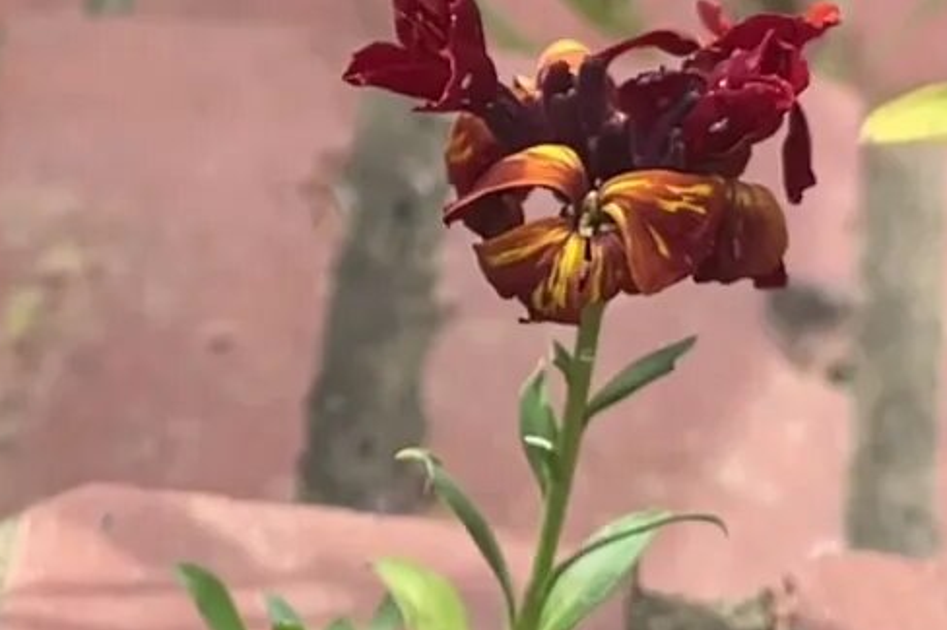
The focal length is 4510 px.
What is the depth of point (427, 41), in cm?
45.5
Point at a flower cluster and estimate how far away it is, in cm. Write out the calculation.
Pixel: (610, 148)
Opposite edges: (346, 78), (808, 179)
Span in pixels = √((808 - 346)² + (179 - 78)²) = 473 px
Physical span ≈ 4.7 cm
Depth = focal length × physical span / span in pixels = 4510 × 4.7 / 473 = 44.8 cm
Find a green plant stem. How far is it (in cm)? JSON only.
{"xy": [559, 475], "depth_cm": 48.4}
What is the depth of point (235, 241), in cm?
62.7
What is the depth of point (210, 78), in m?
0.652
